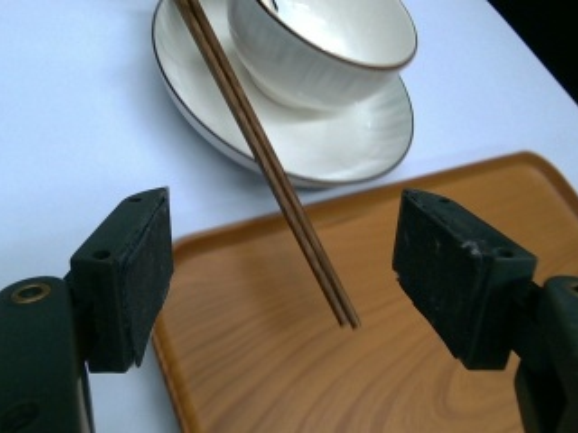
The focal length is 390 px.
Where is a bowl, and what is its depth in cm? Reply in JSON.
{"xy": [289, 31], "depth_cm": 18.9}
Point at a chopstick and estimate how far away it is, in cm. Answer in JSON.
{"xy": [309, 239], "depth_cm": 18.1}
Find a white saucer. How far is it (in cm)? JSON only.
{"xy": [338, 148], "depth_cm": 25.9}
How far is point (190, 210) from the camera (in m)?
0.21
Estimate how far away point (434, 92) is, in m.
0.36
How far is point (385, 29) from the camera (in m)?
0.25
